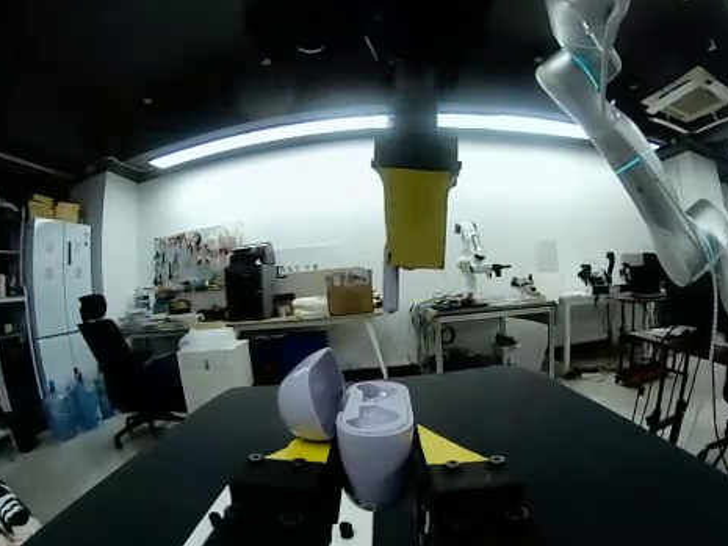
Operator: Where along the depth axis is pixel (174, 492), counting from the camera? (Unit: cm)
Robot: 26.4
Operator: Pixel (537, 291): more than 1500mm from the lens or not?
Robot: yep
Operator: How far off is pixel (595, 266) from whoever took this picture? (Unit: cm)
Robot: 261.8
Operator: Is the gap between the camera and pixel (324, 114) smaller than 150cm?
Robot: nope
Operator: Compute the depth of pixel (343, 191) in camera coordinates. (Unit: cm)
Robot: 323.5
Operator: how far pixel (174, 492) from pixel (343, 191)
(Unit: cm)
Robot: 315.1
